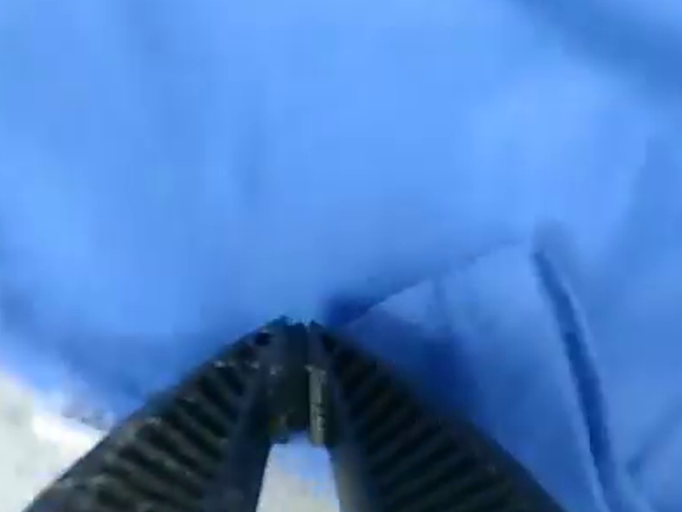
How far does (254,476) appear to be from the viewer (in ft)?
0.365

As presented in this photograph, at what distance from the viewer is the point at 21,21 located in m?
0.131

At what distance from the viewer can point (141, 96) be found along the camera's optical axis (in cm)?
13.5

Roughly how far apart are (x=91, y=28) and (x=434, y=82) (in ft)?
0.187

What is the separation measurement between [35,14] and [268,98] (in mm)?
40

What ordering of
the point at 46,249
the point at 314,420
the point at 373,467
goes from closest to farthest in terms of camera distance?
the point at 373,467 < the point at 314,420 < the point at 46,249

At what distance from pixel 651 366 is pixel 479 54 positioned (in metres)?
0.067

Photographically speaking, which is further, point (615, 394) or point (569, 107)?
point (615, 394)

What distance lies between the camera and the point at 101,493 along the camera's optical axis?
3.66 inches

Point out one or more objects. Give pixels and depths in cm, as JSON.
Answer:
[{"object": "blue shirt", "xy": [334, 60], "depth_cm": 12.9}]

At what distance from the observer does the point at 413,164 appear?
5.32 inches

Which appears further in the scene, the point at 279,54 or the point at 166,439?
the point at 279,54

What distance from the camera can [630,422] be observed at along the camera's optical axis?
15.3 centimetres

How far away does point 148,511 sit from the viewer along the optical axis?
9.2cm

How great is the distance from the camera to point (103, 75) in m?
0.134

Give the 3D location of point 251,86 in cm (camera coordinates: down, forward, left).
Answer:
(-2.8, 13.2, 1.5)

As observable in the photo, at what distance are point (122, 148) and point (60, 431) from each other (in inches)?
3.03

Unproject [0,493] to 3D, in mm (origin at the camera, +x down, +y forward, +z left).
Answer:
(57, 195, 82)
